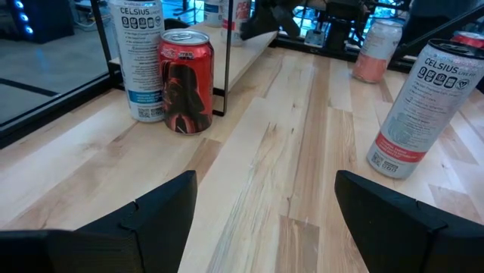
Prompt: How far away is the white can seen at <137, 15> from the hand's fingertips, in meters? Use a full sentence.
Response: From the end effector fingertips to the white can seen at <137, 15> it is 0.240 meters.

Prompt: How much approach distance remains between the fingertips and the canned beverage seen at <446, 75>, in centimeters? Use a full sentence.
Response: Along the gripper's pointing direction, the canned beverage seen at <446, 75> lies ahead of the fingertips by 14.6 centimeters.

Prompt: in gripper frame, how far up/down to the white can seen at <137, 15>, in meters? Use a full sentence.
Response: For the arm to point straight at the white can seen at <137, 15>, its up/down shift in the tool frame is 0.090 meters up.

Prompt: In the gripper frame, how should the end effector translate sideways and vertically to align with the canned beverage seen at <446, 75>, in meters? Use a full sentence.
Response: The alignment correction needed for the canned beverage seen at <446, 75> in the tool frame is 0.185 meters to the right and 0.034 meters up.

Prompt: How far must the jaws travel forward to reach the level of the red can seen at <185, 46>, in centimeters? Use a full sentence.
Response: Moving straight along its axis, the tool tip reaches the level of the red can seen at <185, 46> after 18.6 centimeters.

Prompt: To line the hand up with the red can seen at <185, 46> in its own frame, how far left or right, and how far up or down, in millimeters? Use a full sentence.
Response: The alignment correction needed for the red can seen at <185, 46> in the tool frame is 74 millimeters to the left and 60 millimeters up.

